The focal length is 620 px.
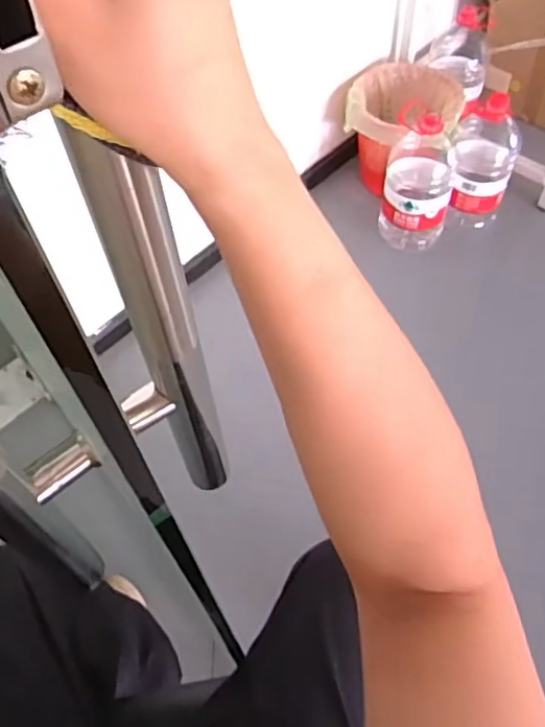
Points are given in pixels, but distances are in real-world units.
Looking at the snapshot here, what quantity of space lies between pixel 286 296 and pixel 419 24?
5.574 feet

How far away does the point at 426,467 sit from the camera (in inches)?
10.63

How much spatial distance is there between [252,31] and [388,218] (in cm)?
54.4

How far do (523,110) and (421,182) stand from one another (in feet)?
2.231

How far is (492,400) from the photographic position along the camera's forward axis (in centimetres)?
132.9

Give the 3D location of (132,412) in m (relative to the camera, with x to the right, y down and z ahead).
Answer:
(-0.091, 0.030, 0.407)

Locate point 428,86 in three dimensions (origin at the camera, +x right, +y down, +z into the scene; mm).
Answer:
(409, -727, 1587)

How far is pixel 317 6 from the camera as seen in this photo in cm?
144.1

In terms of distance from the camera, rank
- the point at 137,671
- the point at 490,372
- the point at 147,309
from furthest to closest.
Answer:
the point at 490,372 > the point at 137,671 > the point at 147,309

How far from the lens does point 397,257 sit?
1.595 metres

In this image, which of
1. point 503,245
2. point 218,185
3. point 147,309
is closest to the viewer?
point 218,185

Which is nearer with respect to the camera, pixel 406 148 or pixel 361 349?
pixel 361 349

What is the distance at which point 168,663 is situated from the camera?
958 mm

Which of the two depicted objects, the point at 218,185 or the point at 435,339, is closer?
the point at 218,185

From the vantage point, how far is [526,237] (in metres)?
1.767

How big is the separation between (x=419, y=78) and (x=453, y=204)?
0.360 metres

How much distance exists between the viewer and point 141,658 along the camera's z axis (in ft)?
2.910

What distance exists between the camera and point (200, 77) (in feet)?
0.605

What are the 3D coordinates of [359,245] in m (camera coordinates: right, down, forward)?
(0.249, -0.339, 1.751)

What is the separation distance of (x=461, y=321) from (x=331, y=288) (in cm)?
120.0

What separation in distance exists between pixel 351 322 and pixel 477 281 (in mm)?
1167

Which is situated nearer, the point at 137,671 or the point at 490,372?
the point at 137,671

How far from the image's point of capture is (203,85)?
185 mm
